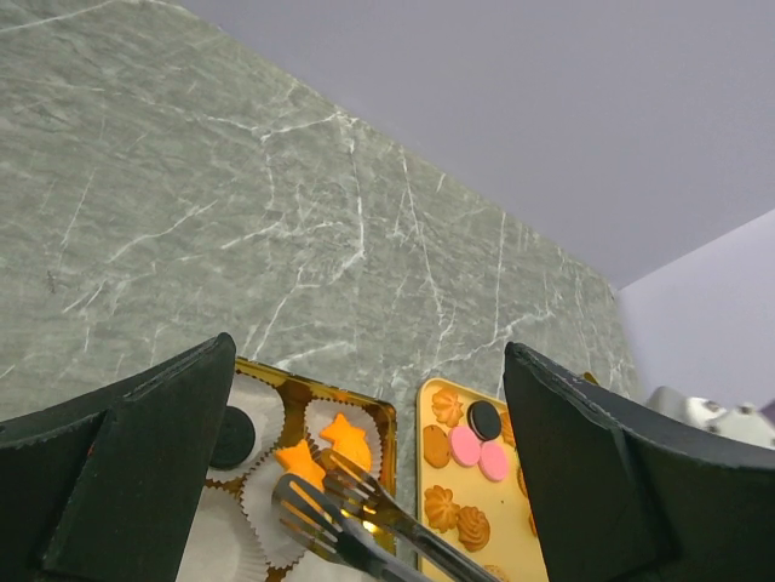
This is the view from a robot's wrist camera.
What forward advance puts the fingertips level with the orange fish cookie near (345, 437)?
(A) 336 millimetres
(B) 216 millimetres
(C) 138 millimetres
(D) 89 millimetres
Answer: (D) 89 millimetres
Check: the orange fish cookie near (345, 437) lies to the left of the end effector?
(A) Yes
(B) No
Answer: (A) Yes
